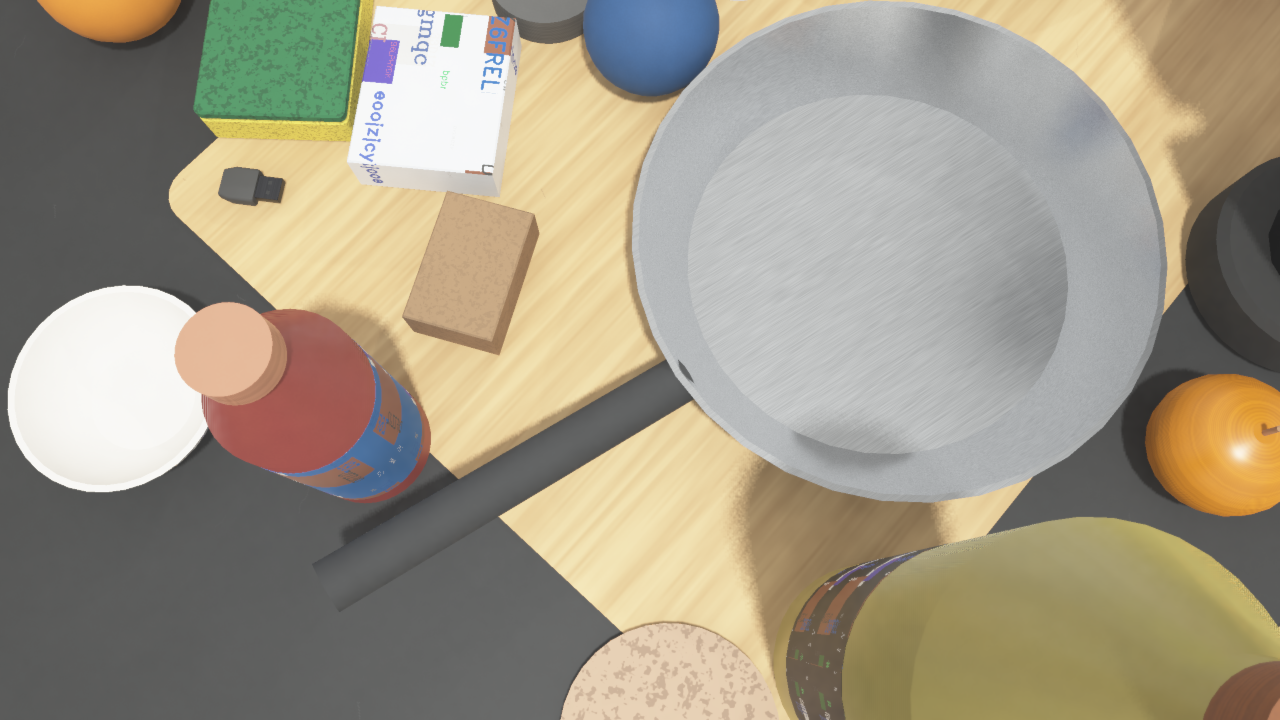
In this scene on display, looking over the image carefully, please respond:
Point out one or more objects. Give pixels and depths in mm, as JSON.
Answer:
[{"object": "box", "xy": [436, 101], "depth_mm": 482}, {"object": "bowl", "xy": [106, 391], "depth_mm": 471}]

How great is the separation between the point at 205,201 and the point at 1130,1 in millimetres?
492

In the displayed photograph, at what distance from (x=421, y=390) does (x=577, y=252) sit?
102mm

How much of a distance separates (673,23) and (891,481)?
0.750ft

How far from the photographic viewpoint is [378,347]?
0.48 meters

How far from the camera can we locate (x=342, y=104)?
481mm

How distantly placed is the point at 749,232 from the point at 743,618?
185mm

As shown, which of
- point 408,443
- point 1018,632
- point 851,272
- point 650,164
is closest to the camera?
point 1018,632

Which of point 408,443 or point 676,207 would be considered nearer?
point 408,443

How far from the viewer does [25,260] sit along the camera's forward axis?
49.1 centimetres

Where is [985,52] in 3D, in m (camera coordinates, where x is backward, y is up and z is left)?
(-0.479, 0.149, -0.167)

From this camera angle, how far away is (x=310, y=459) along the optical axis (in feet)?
1.14

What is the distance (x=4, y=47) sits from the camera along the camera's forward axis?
20.50 inches

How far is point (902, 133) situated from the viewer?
50.2 centimetres

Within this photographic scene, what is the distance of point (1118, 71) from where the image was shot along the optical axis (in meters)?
0.52

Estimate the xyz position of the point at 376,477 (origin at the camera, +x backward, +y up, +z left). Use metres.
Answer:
(-0.415, -0.049, 0.110)

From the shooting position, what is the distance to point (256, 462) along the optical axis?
0.34 meters

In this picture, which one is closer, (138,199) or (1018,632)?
(1018,632)
